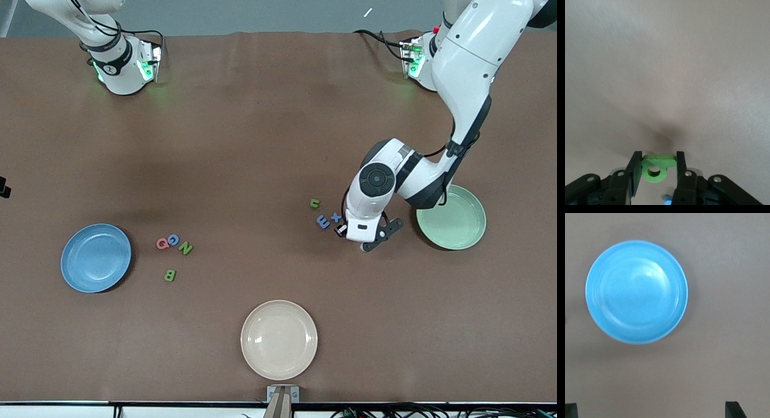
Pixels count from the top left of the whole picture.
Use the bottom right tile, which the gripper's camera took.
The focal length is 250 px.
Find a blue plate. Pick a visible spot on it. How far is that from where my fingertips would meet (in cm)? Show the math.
Where the fingertips would meet: at (651, 406), depth ≈ 16.4 cm
Blue plate: at (636, 291), depth ≈ 50.0 cm
Forward = object depth − fingertip depth = 50.0 − 16.4 = 33.6 cm
Right of the fingertips ≈ -5.2 cm
Down from the fingertips ≈ -10.8 cm
Straight-line distance = √(forward² + right² + down²) = √(33.6² + (-5.2)² + (-10.8)²) = 35.7 cm
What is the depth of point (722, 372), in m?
0.53
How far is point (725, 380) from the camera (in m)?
0.53
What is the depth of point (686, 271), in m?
0.49
